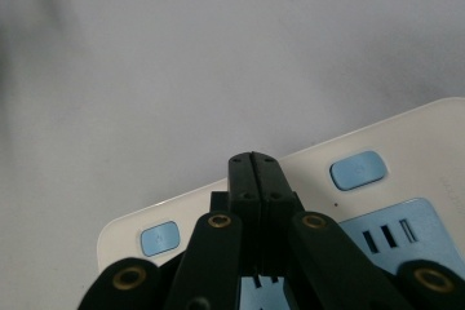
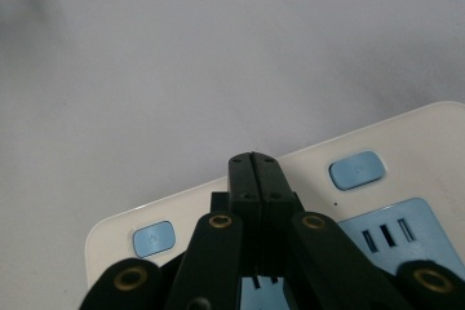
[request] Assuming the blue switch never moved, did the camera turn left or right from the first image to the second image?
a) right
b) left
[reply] a
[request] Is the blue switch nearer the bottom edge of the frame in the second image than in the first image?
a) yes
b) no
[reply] a
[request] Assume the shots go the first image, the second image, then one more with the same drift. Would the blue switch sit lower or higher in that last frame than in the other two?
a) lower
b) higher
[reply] a
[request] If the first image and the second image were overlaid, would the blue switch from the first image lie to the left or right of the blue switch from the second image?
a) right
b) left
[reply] a
